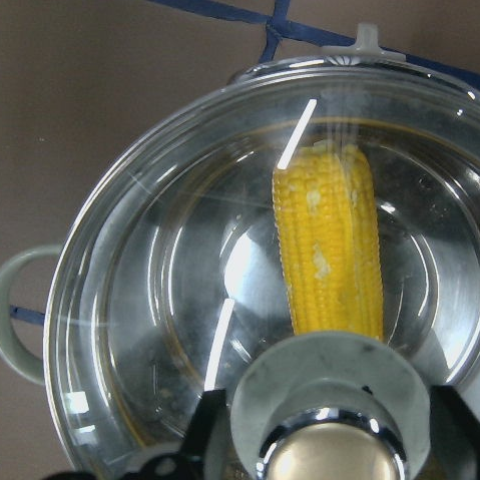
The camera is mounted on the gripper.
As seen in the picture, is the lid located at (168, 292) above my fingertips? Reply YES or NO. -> YES.
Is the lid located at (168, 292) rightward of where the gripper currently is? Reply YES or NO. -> NO.
